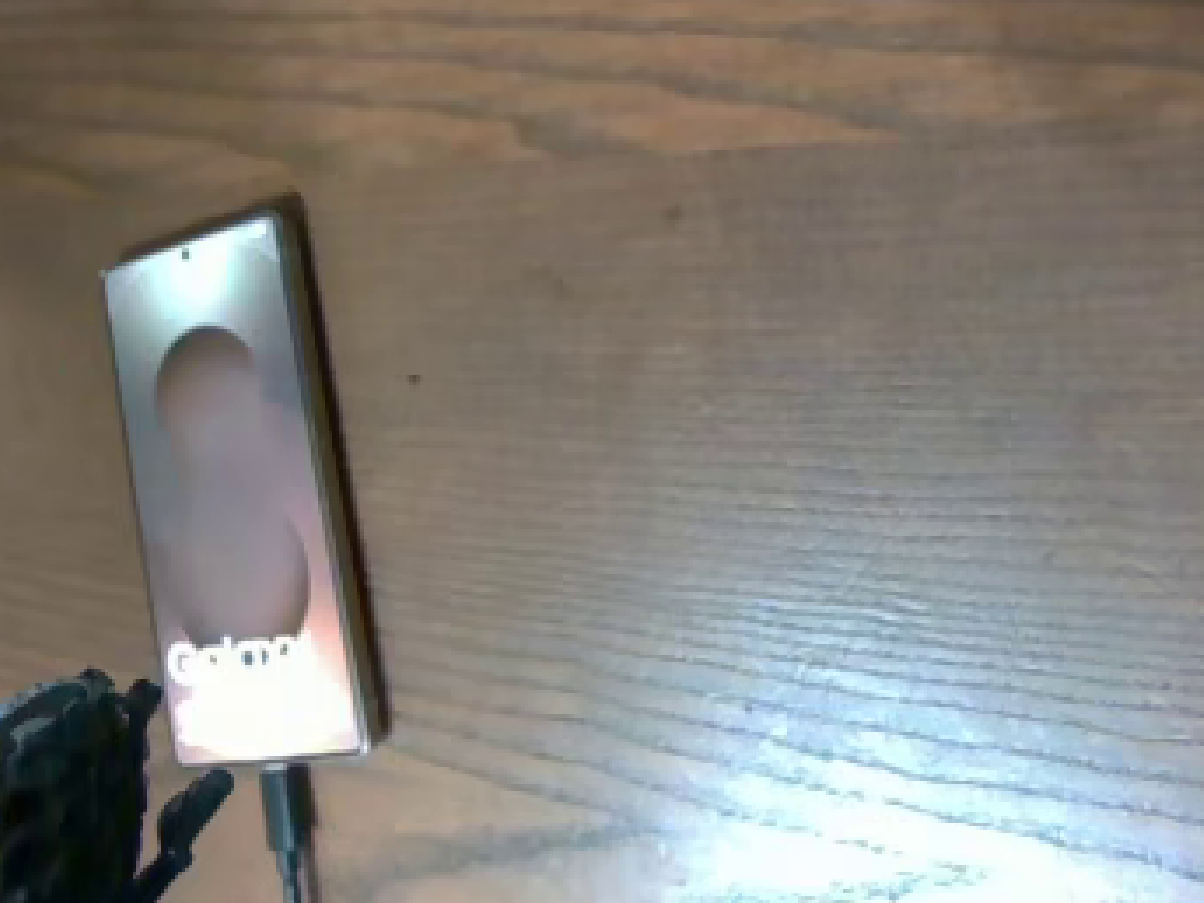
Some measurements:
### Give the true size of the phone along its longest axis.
6.4 inches.

